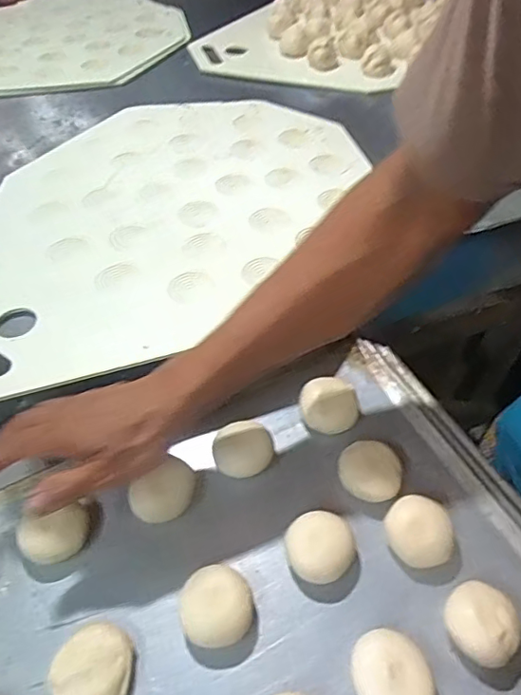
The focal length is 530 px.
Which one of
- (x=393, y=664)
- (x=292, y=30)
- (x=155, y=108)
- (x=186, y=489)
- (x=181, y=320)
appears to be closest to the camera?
(x=393, y=664)

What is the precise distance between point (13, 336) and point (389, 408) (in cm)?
33.5

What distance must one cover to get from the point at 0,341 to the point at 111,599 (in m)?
0.22

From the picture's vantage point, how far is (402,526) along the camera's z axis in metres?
0.40

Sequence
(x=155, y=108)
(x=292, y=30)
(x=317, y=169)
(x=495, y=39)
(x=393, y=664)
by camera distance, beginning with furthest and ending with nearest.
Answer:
1. (x=292, y=30)
2. (x=155, y=108)
3. (x=317, y=169)
4. (x=393, y=664)
5. (x=495, y=39)

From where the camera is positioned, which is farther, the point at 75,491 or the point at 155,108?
the point at 155,108

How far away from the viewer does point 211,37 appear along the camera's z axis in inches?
33.04

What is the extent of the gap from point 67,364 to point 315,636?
0.27m

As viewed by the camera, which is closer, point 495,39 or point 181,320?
point 495,39

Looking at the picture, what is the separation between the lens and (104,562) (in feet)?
1.34

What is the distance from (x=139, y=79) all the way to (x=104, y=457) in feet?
2.09

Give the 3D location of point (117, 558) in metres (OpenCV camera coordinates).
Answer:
(-0.110, 0.161, 0.411)

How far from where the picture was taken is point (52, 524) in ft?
1.29

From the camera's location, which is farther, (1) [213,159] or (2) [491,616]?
(1) [213,159]

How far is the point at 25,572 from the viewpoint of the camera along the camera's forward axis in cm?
40.4

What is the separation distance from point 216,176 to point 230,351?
31.0 cm

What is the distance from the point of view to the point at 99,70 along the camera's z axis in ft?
2.54

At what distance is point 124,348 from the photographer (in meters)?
0.44

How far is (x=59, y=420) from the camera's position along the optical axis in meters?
0.38

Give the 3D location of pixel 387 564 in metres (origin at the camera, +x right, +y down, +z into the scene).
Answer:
(0.094, 0.160, 0.406)

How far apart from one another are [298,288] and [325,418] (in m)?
0.14

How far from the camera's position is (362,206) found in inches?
14.26

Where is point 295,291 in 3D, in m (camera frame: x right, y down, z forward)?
(0.024, -0.039, 0.368)
